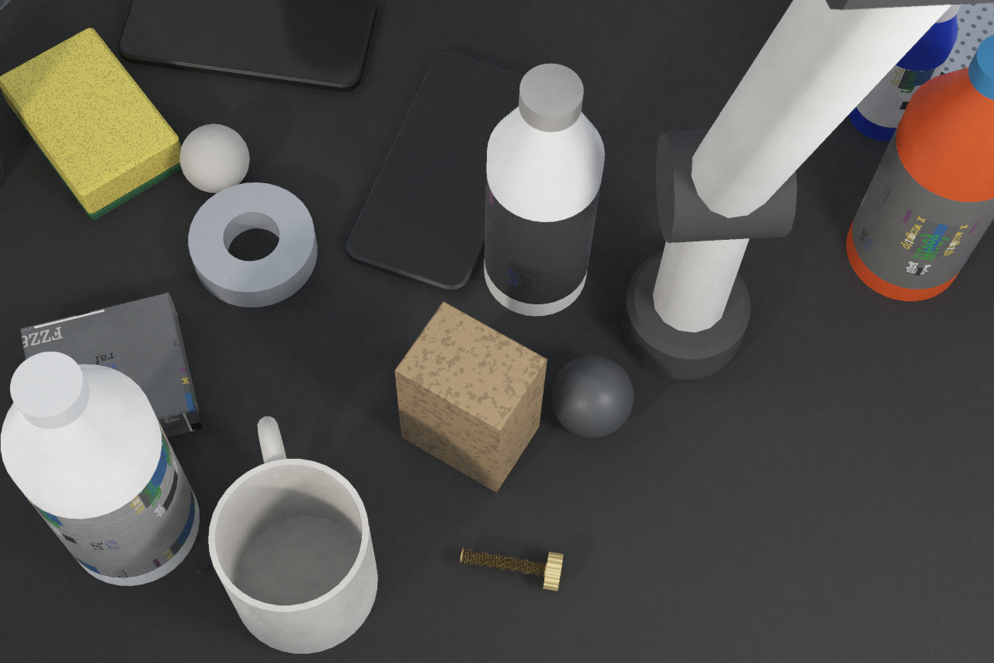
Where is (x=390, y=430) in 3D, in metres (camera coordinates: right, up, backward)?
(-0.058, -0.054, -0.809)

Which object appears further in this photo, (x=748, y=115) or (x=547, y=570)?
(x=547, y=570)

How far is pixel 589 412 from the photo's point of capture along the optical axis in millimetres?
775

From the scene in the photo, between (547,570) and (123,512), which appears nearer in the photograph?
(123,512)

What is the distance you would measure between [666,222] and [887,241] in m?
0.173

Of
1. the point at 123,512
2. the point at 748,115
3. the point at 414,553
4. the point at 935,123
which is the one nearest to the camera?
the point at 748,115

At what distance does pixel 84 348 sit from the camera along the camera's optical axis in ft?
2.615

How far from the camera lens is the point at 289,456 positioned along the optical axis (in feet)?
2.630

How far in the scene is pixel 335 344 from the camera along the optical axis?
0.831 meters

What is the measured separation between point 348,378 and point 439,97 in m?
0.189

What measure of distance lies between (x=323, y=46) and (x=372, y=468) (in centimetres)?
27.5

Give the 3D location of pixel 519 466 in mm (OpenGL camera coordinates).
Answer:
(12, -73, -802)

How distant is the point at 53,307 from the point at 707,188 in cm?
39.2

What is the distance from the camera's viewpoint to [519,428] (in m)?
0.760

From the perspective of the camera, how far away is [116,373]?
0.679 m

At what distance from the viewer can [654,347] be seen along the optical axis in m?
0.799

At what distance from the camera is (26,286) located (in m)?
0.843
